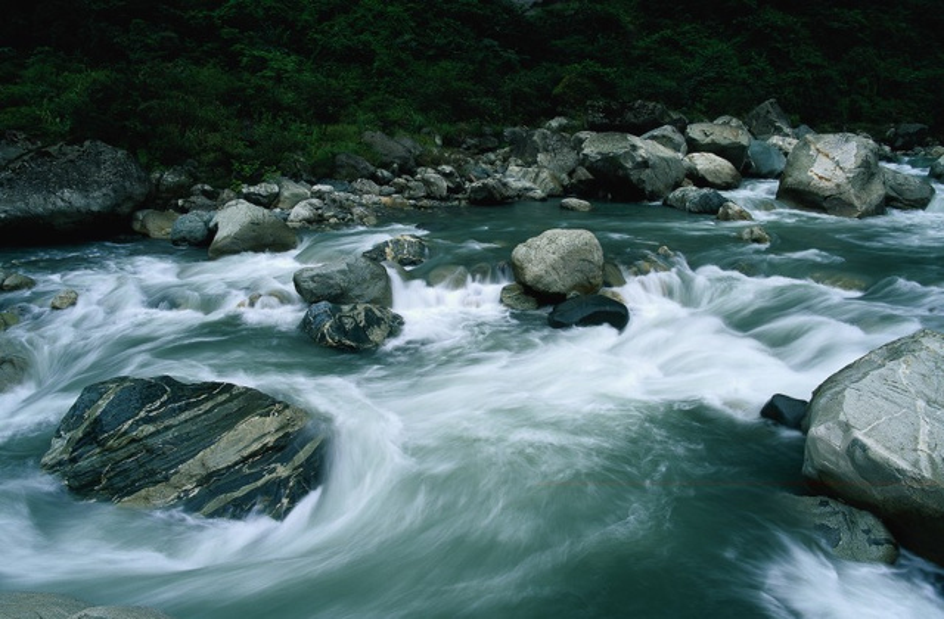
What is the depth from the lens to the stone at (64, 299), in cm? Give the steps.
Opposite edges: (50, 303), (79, 295)
Actual span across the view ≈ 40.8 cm
Span in the image = √((79 − 50)² + (303 − 295)²) = 30 px
Focal length ≈ 620 px
Depth = focal length × actual span / span in the image = 620 × 40.8 / 30 = 843.2 cm
